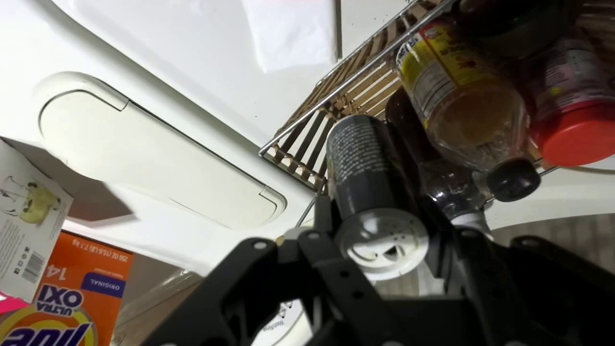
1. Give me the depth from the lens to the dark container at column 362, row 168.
6.5 inches
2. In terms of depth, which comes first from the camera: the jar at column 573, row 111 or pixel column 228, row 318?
pixel column 228, row 318
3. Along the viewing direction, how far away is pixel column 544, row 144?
12.0 inches
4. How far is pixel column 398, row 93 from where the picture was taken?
14.2 inches
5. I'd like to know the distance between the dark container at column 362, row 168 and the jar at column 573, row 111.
9.3 inches
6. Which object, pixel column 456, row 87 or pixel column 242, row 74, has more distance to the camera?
pixel column 242, row 74
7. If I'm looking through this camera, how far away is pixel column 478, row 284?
3.6 inches
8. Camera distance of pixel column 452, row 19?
12.1 inches
